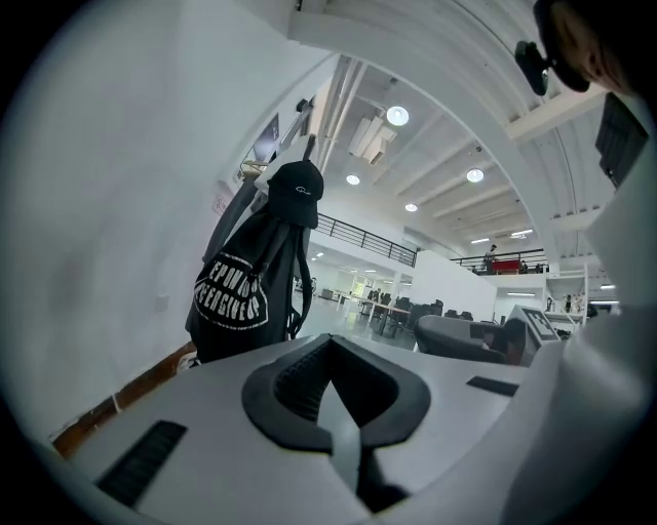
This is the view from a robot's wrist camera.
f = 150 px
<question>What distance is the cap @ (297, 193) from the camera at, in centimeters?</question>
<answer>Roughly 41.3 cm.</answer>
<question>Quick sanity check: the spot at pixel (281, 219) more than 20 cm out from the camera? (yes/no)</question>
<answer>yes</answer>
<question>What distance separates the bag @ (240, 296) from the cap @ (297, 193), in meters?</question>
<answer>They're about 0.310 m apart.</answer>
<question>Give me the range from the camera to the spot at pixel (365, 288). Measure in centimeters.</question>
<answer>It's about 661.9 cm away.</answer>
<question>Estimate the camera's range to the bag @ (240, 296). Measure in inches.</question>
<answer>Looks like 10.2 in.</answer>
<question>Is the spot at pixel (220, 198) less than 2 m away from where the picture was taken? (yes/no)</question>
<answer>yes</answer>
